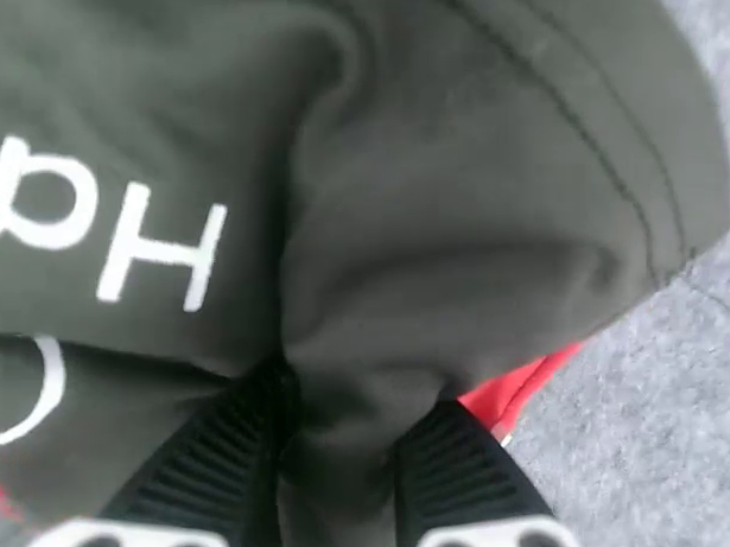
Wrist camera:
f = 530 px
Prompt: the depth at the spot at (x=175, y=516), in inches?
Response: 3.2 in

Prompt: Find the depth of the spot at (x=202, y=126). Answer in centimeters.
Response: 11.0 cm

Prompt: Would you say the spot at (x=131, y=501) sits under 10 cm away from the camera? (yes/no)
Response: yes

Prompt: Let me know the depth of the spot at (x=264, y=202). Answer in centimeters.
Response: 11.3 cm

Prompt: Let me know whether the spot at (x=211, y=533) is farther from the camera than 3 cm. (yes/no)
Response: yes

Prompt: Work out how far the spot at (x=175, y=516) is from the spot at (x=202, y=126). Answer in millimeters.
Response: 72 mm

